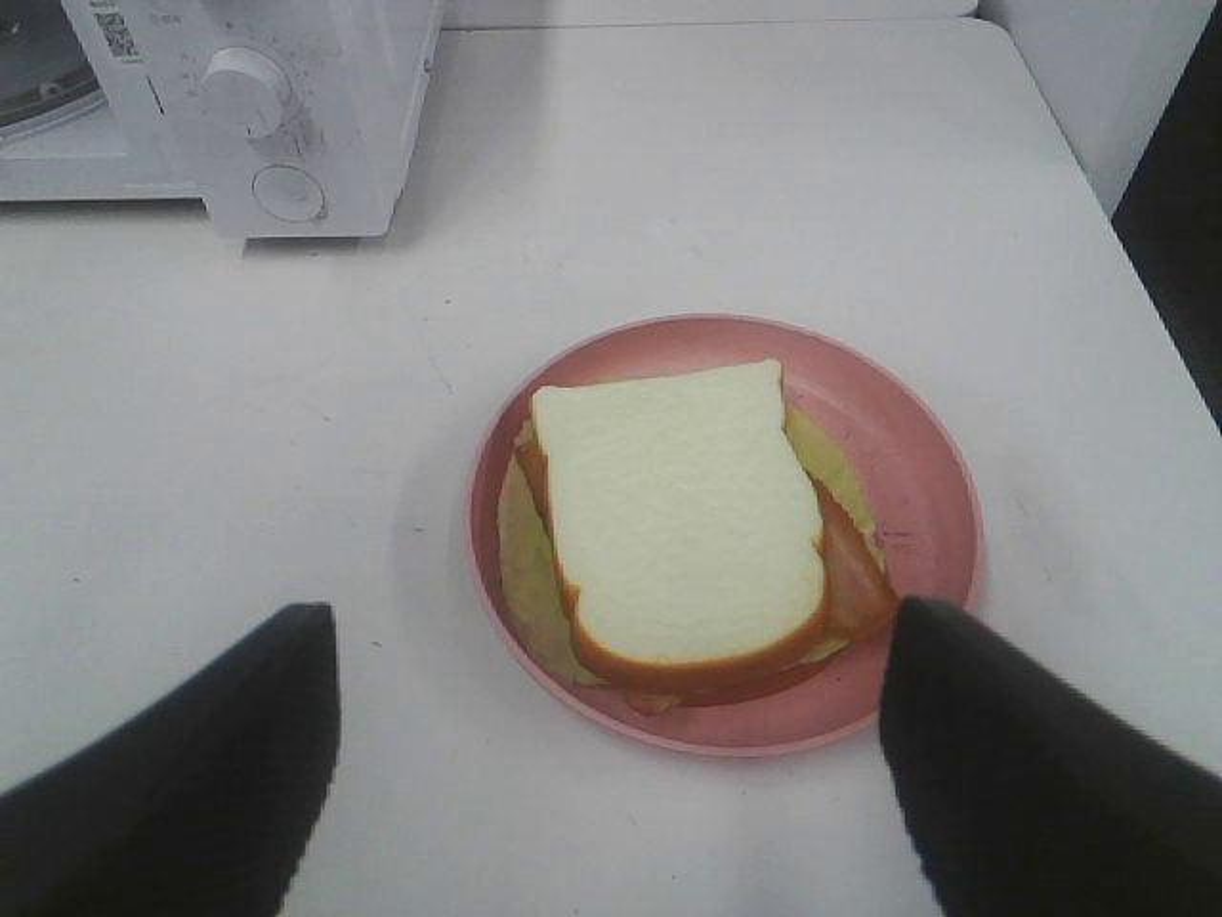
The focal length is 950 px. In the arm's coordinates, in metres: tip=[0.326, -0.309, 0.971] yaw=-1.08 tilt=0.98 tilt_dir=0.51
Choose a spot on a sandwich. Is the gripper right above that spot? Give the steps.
Sandwich: at (678, 526)
Spot straight below the gripper: below the image
Offset right in the image ~ 0.026 m
Offset up in the image ~ 0.125 m
Image right, in the arm's axes = (cos(yaw), sin(yaw)) = (cos(-1.08), sin(-1.08)) = (0.471, -0.882)
Image up, in the arm's axes = (-sin(yaw), cos(yaw)) = (0.882, 0.471)
Move = offset right * image right + offset up * image up = 0.026 * (0.471, -0.882) + 0.125 * (0.882, 0.471) = (0.122, 0.036) m
Goal = tip + move = (0.326, -0.309) + (0.122, 0.036) = (0.448, -0.273) m
Length of the move = sqrt(0.122**2 + 0.036**2) = 0.127 m
Lined up (within 0.02 m)? 0.127 >= 0.02, so no
